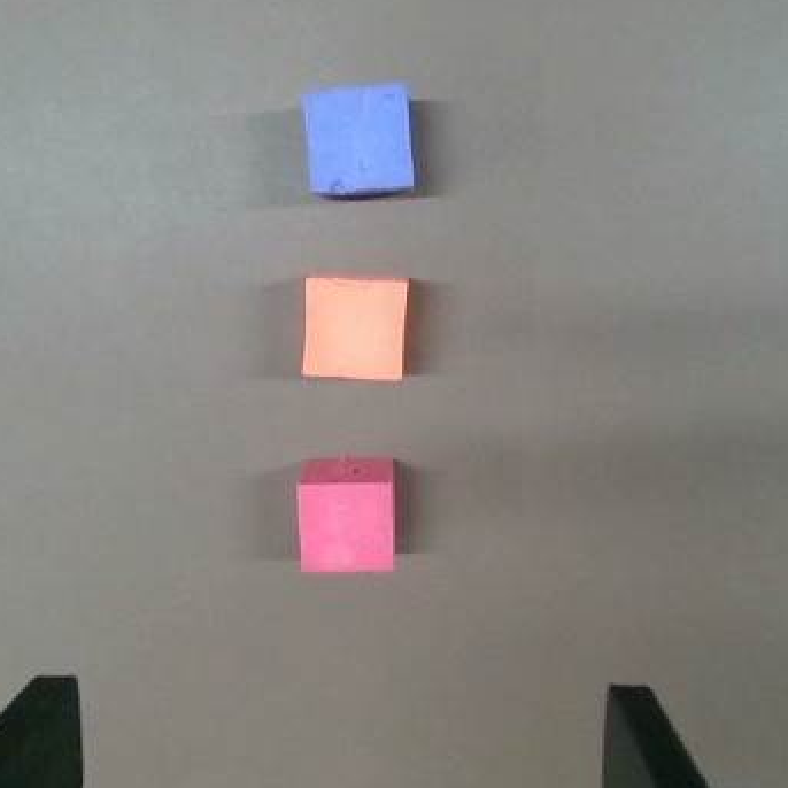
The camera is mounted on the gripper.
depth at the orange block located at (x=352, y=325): 0.543 m.
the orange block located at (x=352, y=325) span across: 0.062 m.
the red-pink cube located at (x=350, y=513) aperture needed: 0.063 m.
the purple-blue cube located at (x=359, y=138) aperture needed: 0.062 m.
